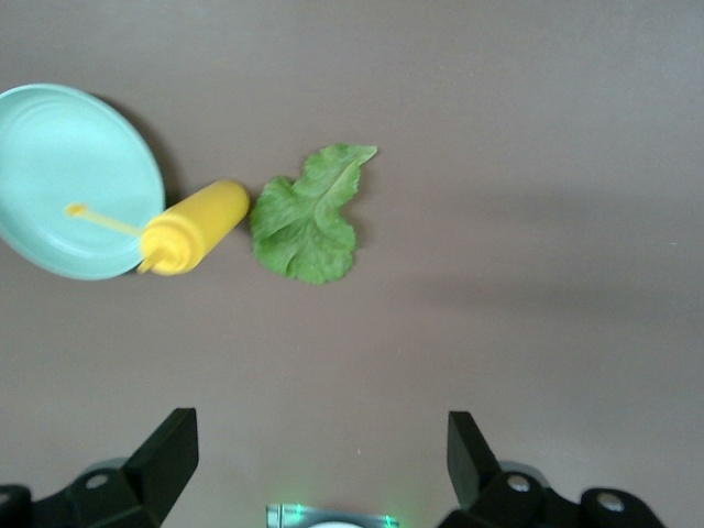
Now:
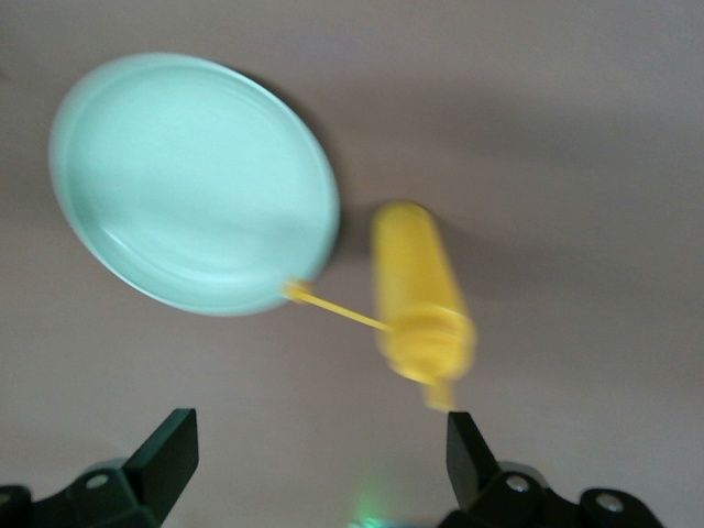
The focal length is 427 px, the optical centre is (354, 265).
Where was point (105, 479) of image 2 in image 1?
on the gripper
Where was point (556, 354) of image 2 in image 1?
[387, 307]
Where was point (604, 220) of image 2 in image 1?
[379, 178]
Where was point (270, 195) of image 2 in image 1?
[122, 182]
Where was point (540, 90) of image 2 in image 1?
[293, 83]
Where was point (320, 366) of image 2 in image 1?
[195, 332]
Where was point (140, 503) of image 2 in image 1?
on the gripper
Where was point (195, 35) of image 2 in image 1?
[55, 73]
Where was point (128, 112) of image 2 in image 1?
[17, 129]
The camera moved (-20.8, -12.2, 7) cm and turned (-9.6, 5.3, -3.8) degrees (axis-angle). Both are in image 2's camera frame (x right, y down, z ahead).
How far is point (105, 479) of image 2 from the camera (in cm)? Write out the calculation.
Match in image 1: it moves with the camera, so can't triangulate
Depth by eye ~ 10.7 cm
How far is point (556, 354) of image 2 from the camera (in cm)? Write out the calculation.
Match in image 1: (387, 307)
Lens distortion: small
Corrected for the turn = (387, 307) rotated by (9.6, -5.3, 3.8) degrees = (347, 236)
Shift in x = 347 - 556 = -209 px
Pixels from centre = 347 - 354 = -7 px
Depth = (focal length * move right - pixels from centre * move ahead) / shift = (427 * (-20.8) - (-7) * 7) / (-209) = (-8881.6 - (-49)) / (-209) = -8832.6 / (-209) = 42.3 cm
